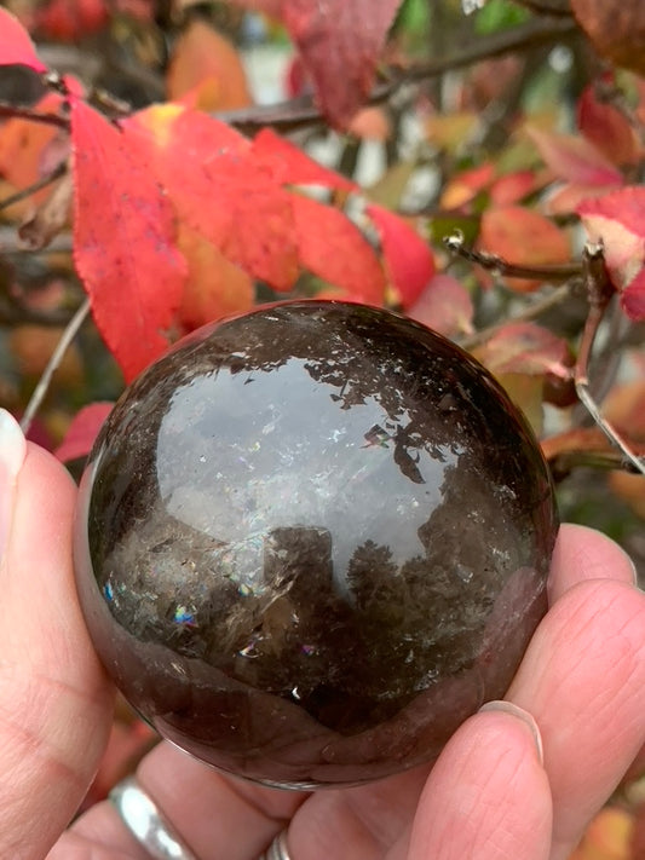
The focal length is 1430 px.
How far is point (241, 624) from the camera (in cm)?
17.7
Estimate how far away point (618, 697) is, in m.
0.19
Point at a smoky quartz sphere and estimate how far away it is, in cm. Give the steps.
Position in the image: (315, 544)
Opposite edges: (206, 759), (420, 327)
Apparent size = sqrt((420 - 206)**2 + (759 - 327)**2) = 482 px
Actual size ~ 6.1 cm
Distance = focal length * actual size / apparent size = 1430 * 6.1 / 482 = 18.1 cm
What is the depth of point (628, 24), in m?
0.21
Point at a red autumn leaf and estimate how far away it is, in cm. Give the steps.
Position in the image: (122, 242)
Opposite edges: (81, 102), (149, 363)
Apparent size = sqrt((149 - 81)**2 + (363 - 102)**2) = 270 px
Actual size ~ 3.9 cm
Distance = focal length * actual size / apparent size = 1430 * 3.9 / 270 = 20.7 cm
